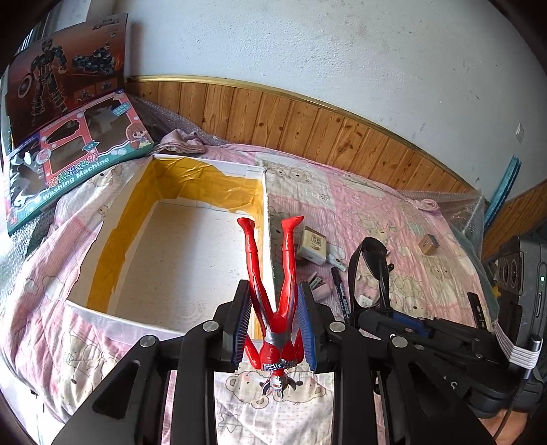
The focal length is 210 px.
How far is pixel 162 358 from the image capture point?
6.2 cm

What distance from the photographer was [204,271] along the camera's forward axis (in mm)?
337

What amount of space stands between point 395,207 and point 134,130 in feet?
2.951

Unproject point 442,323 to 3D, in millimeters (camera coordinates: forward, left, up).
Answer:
(132, -155, -84)

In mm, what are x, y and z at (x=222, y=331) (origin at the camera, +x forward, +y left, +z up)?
(78, 21, -41)

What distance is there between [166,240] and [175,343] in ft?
1.070

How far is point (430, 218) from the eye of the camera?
724 millimetres

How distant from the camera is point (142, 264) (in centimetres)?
30.8

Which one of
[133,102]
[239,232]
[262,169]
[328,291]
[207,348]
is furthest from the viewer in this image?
[133,102]

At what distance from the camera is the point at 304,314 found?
0.092 metres

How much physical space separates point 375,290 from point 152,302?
421 mm

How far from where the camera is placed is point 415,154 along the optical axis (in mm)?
642

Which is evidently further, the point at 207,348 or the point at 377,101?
the point at 377,101

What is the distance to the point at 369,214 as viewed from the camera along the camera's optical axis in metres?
0.601

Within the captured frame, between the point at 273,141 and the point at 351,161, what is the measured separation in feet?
0.953

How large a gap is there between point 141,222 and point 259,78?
0.533m

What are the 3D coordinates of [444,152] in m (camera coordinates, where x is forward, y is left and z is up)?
(0.612, -0.717, 0.334)

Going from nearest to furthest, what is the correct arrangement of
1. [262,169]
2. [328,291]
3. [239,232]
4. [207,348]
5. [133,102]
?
[207,348], [328,291], [262,169], [239,232], [133,102]

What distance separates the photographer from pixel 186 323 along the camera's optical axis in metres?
0.268

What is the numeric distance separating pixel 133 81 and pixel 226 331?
857mm

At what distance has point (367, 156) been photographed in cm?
68.3

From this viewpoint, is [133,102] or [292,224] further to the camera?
[133,102]

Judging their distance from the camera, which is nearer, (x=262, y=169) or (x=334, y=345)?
(x=334, y=345)
